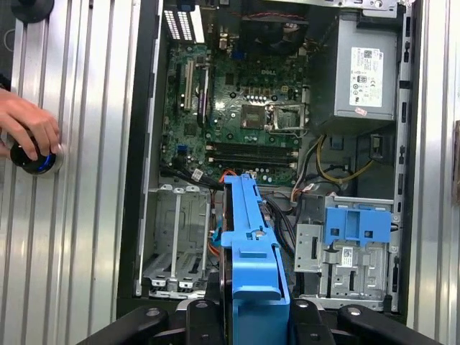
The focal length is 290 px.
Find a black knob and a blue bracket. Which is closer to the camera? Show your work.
Black knob: pixel (39, 167), depth ≈ 48.9 cm
Blue bracket: pixel (363, 226), depth ≈ 35.1 cm
Depths: 35.1 < 48.9
Closer to the camera: blue bracket
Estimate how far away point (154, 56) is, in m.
0.358
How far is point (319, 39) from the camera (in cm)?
43.7
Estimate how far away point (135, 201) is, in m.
0.348
